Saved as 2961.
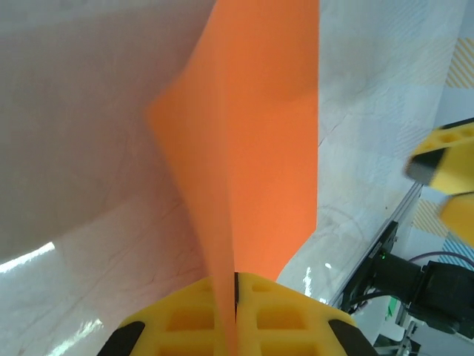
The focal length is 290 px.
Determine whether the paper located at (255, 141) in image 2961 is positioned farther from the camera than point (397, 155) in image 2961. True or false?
False.
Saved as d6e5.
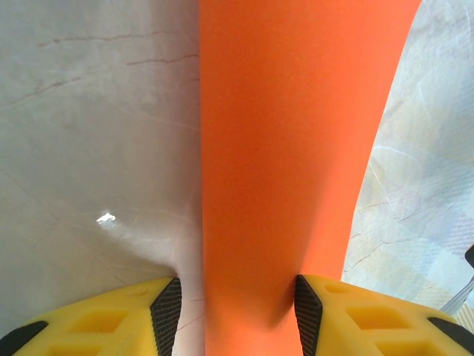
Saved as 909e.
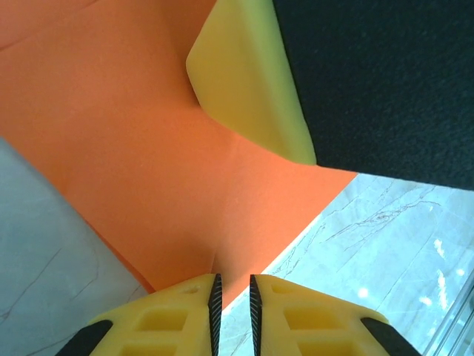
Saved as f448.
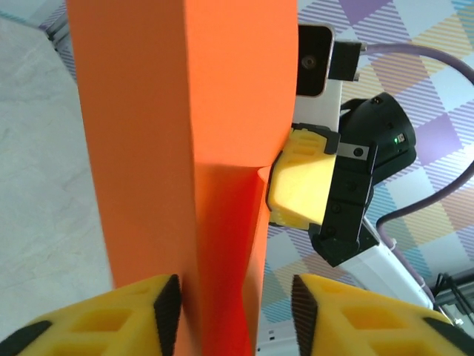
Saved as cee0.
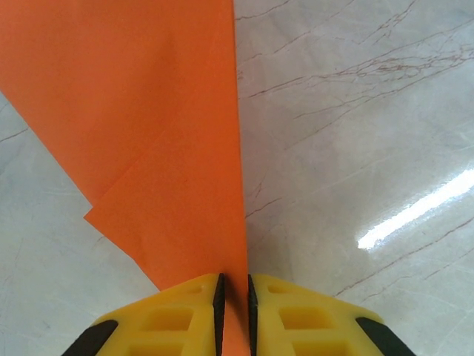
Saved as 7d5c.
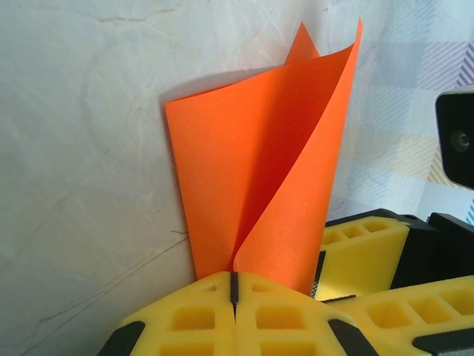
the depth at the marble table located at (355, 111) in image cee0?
About 87 millimetres.
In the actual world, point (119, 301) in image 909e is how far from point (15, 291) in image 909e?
About 24 millimetres.
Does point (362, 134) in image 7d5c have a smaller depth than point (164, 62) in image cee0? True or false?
False.
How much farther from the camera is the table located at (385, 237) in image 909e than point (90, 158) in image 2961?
58 millimetres.
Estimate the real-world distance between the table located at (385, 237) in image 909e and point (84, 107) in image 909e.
About 151 millimetres.
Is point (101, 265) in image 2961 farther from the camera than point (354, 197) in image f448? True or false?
False.
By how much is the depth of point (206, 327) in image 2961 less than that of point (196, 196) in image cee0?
24 millimetres.
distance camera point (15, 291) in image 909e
About 64 millimetres.
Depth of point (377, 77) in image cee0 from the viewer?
About 85 millimetres.
